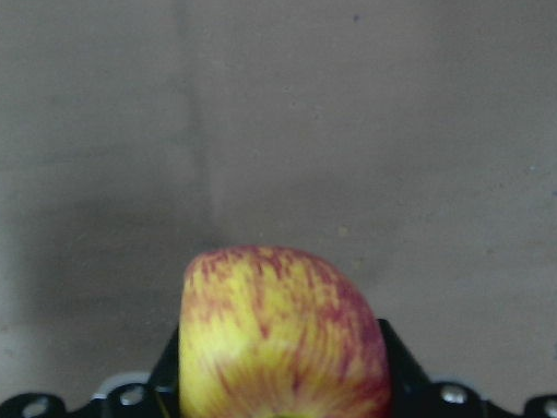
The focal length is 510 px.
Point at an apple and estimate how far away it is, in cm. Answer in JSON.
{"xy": [284, 356], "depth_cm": 11.4}
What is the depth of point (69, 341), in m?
0.181
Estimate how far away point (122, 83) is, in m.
0.168
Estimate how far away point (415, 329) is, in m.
0.180
